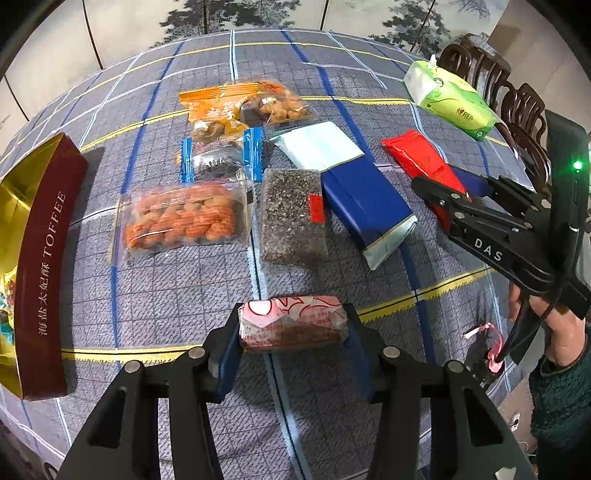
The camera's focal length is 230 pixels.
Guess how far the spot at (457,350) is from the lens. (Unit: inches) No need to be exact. 5 in
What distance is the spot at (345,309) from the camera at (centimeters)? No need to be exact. 10 cm
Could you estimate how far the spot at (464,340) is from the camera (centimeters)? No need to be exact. 13 cm
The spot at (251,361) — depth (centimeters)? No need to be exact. 12 cm
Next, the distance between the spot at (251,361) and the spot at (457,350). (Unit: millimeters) 151 mm
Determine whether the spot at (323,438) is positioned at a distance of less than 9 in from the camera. yes
